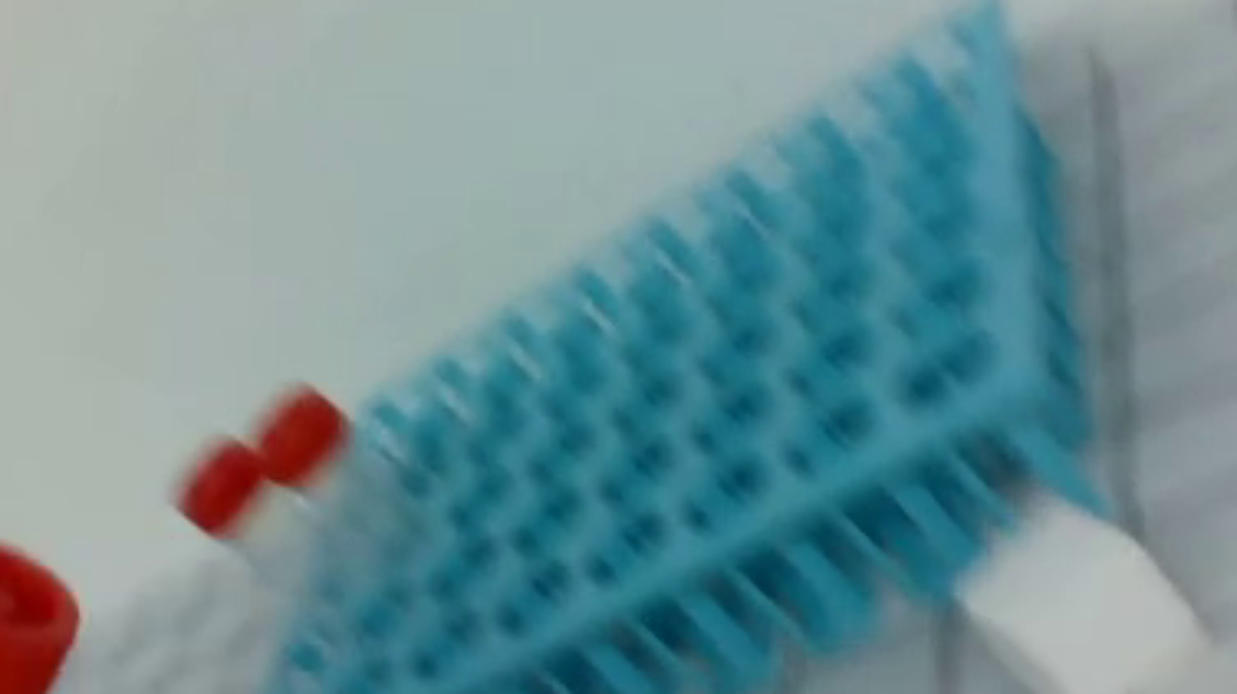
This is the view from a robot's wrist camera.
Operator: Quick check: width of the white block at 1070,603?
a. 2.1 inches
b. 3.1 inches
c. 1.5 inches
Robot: c.
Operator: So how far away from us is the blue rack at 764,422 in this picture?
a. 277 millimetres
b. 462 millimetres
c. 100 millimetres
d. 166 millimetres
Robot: b.
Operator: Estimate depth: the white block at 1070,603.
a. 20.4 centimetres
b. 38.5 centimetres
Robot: b.
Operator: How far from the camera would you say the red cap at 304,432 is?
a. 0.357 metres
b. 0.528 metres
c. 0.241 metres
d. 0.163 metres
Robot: b.
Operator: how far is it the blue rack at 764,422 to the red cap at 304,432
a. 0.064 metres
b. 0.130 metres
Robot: b.
